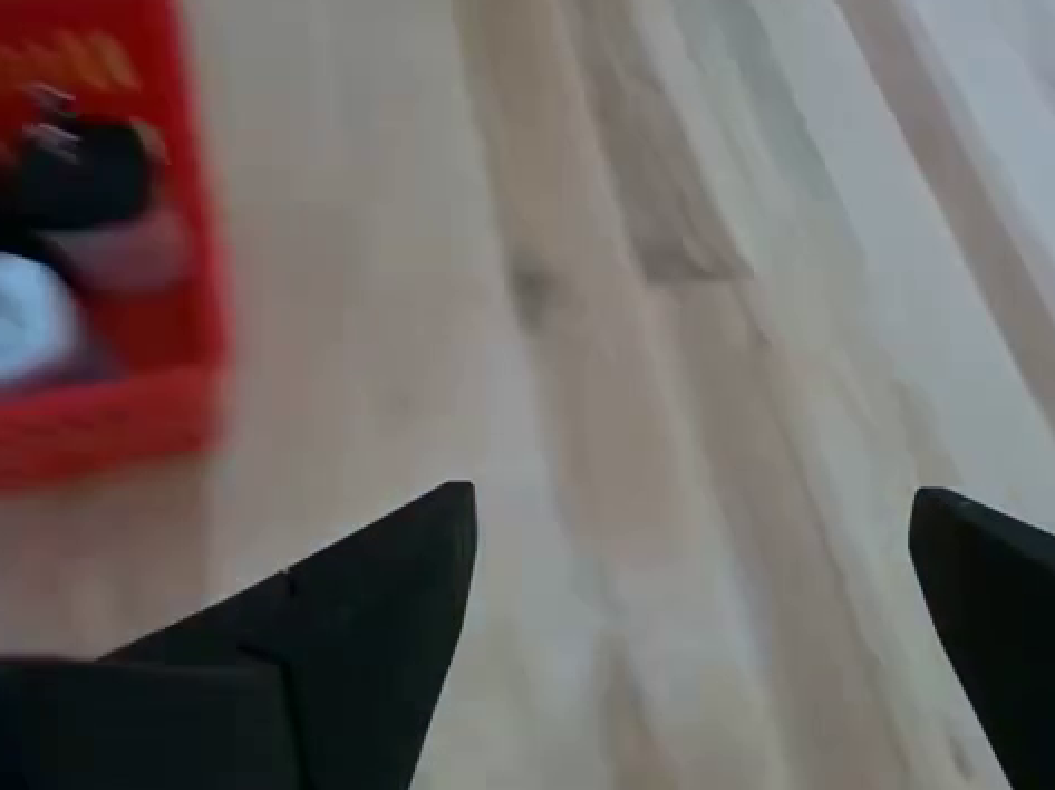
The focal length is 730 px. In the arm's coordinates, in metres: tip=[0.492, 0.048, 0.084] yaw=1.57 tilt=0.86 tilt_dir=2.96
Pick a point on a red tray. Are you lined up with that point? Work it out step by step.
Red tray: pixel (76, 39)
Where the gripper would land if lowered straight down: (600, 627)
Offset right in the image ≈ -0.142 m
Offset up in the image ≈ 0.126 m
Image right, in the arm's axes = (cos(yaw), sin(yaw)) = (cos(1.57), sin(1.57)) = (0.001, 1.000)
Image up, in the arm's axes = (-sin(yaw), cos(yaw)) = (-1.000, 0.001)
Move = offset right · image right + offset up · image up = -0.142 · (0.001, 1.000) + 0.126 · (-1.000, 0.001) = (-0.126, -0.142) m
New position = tip + move = (0.492, 0.048) + (-0.126, -0.142) = (0.366, -0.094) m
Length of the move = √((-0.126)² + (-0.142)²) = 0.190 m
Lined up (within 0.02 m)? 0.190 ≥ 0.02, so no
